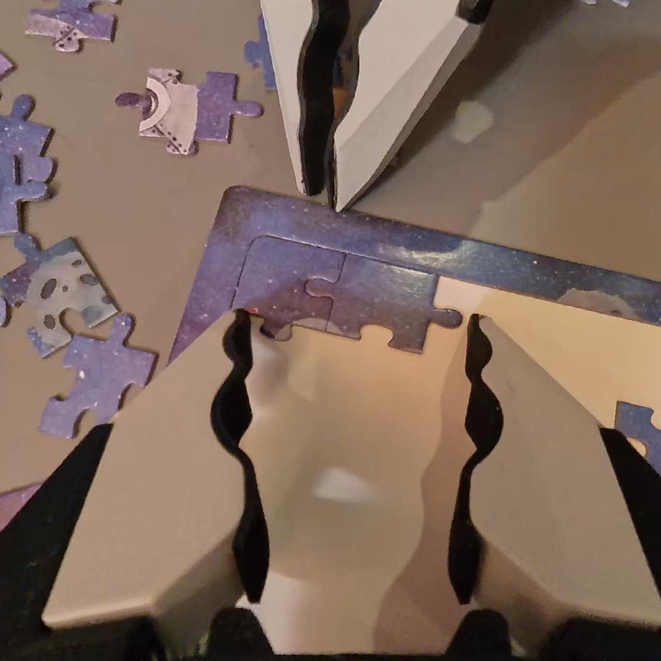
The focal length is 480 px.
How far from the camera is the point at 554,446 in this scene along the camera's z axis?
8.3 centimetres

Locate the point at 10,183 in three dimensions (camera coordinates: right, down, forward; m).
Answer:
(-0.105, -0.047, 0.175)

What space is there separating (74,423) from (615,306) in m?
0.175

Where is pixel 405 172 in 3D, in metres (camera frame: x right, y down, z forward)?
(0.027, -0.053, 0.169)

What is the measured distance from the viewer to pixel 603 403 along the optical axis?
0.466 feet

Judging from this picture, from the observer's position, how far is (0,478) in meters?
0.150

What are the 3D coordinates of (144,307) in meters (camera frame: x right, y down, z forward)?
(-0.059, -0.006, 0.163)

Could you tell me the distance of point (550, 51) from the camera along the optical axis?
178 mm

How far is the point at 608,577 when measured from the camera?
0.197 feet

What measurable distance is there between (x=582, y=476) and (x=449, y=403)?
0.070m

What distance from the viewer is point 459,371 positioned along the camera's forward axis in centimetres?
14.8

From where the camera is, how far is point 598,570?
6.1 centimetres

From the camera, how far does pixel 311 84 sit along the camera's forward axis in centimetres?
14.3

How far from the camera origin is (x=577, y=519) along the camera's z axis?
6.9 cm
